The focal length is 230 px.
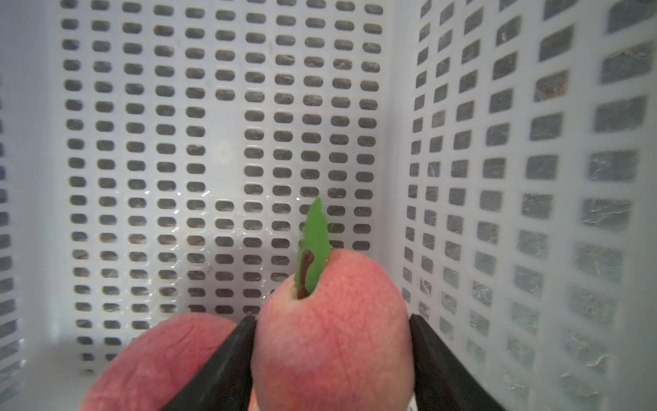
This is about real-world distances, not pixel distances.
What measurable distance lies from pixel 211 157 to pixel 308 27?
8.5cm

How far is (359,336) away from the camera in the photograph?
0.073 m

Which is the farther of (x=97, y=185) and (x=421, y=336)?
(x=97, y=185)

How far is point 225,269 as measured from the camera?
0.440 feet

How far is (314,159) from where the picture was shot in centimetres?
13.2

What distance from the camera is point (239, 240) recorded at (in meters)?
0.133

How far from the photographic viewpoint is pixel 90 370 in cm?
13.8

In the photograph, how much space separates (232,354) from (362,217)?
8.8cm

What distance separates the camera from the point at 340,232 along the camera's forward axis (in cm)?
13.6

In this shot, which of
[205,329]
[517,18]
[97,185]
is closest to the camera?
[517,18]

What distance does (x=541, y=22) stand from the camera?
6.2 centimetres

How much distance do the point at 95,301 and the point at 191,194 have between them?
82 mm

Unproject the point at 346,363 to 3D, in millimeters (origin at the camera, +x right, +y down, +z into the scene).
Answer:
(5, 46, 69)

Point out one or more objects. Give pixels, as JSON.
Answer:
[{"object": "basket wall", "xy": [498, 177]}, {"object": "green leaf", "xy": [315, 242]}]

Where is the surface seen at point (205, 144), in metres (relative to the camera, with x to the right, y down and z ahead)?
(-0.070, -0.029, 0.128)

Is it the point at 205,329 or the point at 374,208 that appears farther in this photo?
the point at 374,208

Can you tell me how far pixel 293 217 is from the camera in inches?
5.27

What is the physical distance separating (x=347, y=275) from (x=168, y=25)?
151 mm
